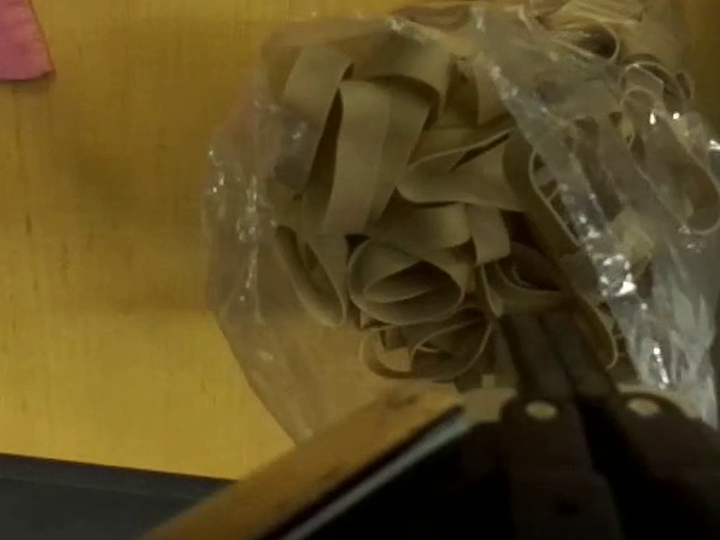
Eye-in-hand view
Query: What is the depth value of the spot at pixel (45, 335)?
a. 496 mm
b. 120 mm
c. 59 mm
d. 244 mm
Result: a. 496 mm
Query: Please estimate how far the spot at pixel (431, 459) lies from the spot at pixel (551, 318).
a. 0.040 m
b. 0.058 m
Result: b. 0.058 m
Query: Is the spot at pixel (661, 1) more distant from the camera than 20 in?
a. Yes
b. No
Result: b. No
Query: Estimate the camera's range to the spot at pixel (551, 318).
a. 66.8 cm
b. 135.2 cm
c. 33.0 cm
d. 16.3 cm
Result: d. 16.3 cm
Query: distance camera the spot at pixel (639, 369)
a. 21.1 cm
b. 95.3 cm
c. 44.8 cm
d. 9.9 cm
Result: a. 21.1 cm
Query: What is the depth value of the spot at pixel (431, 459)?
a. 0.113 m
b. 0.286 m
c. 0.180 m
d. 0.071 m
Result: a. 0.113 m
